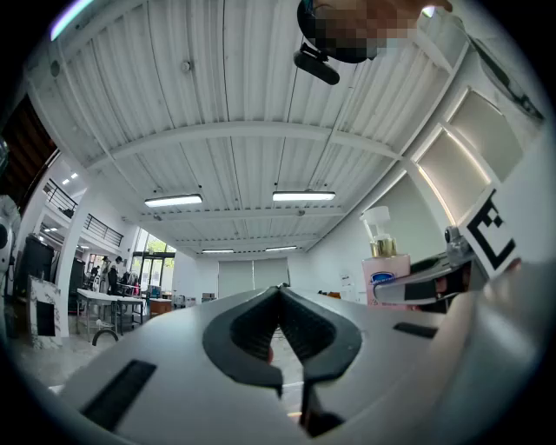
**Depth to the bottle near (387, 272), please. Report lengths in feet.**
0.4 ft

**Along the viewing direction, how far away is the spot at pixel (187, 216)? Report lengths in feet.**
8.9 ft

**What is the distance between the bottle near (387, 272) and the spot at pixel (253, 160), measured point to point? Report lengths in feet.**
6.7 ft

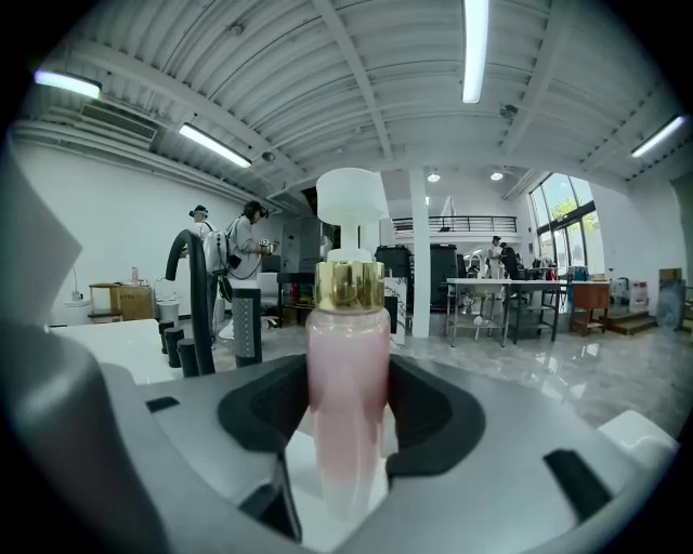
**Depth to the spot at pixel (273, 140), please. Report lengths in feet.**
6.4 ft

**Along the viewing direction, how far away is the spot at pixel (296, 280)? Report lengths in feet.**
7.5 ft

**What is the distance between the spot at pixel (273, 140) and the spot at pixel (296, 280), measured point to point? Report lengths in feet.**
7.4 ft

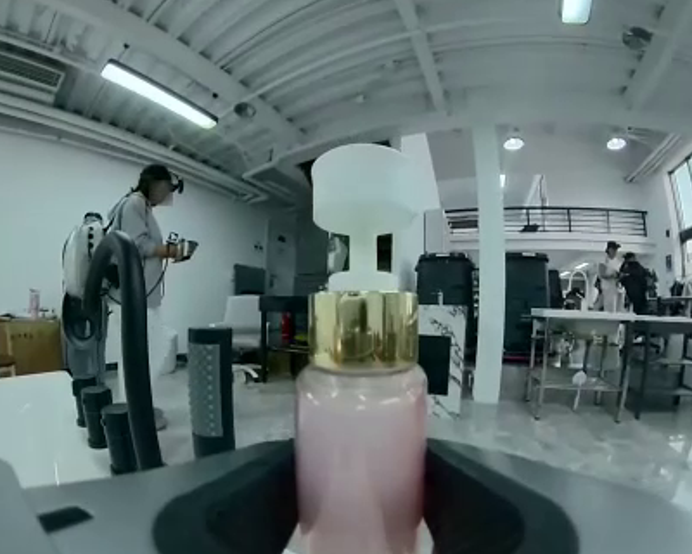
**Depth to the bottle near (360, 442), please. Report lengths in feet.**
0.2 ft

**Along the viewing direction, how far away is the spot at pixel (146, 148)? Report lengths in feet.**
8.5 ft

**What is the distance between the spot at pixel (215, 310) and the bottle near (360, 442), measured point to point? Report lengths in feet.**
14.0 ft

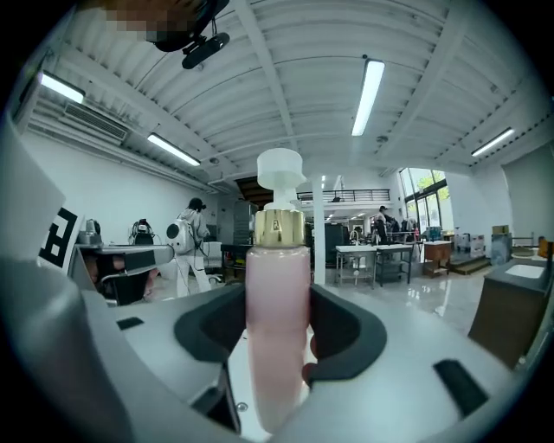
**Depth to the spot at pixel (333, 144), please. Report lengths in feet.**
7.8 ft

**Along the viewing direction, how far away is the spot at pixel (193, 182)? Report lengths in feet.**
10.8 ft

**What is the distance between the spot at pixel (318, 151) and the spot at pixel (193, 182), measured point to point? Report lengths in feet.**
11.4 ft

